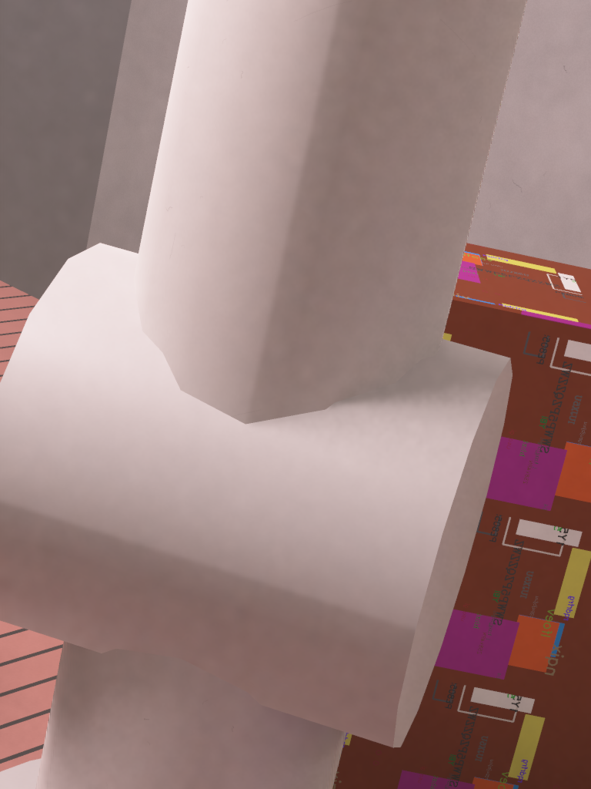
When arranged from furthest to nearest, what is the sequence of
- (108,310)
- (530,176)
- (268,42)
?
(530,176)
(108,310)
(268,42)

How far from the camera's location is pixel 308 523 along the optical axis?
36.1cm

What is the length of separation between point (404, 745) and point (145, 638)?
15.3 centimetres

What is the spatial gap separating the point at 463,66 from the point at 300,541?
95 millimetres

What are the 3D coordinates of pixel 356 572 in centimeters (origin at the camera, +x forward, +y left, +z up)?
(35.9, -1.2, -3.4)

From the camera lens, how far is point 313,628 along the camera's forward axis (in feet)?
1.195

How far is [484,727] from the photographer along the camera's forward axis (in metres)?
0.512

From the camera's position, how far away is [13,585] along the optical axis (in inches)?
15.06

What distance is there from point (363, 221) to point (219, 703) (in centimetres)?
10.5

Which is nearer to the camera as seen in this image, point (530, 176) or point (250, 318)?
point (250, 318)

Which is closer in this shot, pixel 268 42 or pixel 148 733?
pixel 268 42

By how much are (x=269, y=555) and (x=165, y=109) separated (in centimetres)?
87.7

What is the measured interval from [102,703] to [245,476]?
0.066 m

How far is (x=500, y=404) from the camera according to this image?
40.3 cm

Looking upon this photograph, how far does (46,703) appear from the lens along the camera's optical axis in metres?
0.568

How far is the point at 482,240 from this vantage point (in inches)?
42.01

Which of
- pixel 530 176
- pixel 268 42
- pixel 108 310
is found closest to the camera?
pixel 268 42

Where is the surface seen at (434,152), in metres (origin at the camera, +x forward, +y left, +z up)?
(0.357, -0.026, 0.046)

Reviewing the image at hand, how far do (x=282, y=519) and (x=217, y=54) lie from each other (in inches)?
3.52

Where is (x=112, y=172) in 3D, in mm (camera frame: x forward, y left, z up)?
(1245, 121, 146)

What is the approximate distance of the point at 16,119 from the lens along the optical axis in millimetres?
2794

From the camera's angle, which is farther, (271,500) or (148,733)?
(148,733)

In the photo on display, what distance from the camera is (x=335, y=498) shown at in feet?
1.179
